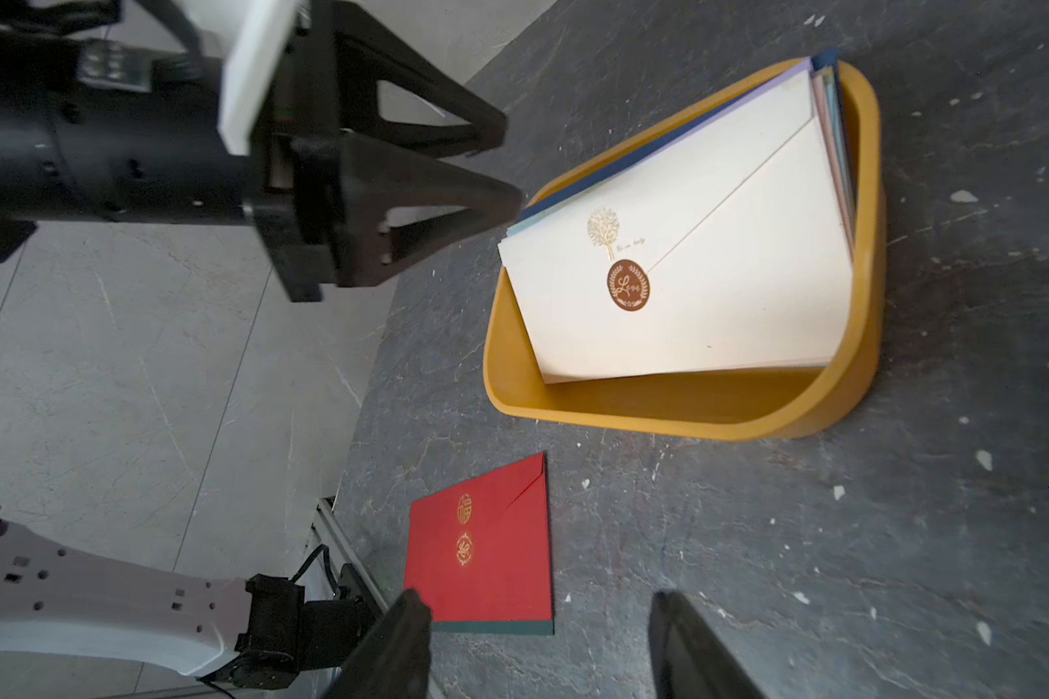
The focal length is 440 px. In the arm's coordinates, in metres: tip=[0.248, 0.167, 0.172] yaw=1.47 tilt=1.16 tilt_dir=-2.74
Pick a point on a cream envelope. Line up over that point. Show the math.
Cream envelope: at (688, 266)
Going straight down, the gripper lands at: (820, 607)
Error right in the image ≈ -0.006 m
Error up in the image ≈ 0.144 m
Image right, in the arm's axes = (cos(yaw), sin(yaw)) = (cos(1.47), sin(1.47)) = (0.101, 0.995)
Image up, in the arm's axes = (-sin(yaw), cos(yaw)) = (-0.995, 0.101)
Move = error right × image right + error up × image up = -0.006 × (0.101, 0.995) + 0.144 × (-0.995, 0.101) = (-0.144, 0.009) m
Goal = tip + move = (0.248, 0.167) + (-0.144, 0.009) = (0.104, 0.176) m
Distance to move = √((-0.144)² + 0.009²) = 0.144 m
Lined up before moving (within 0.02 m)? 0.144 ≥ 0.02, so no
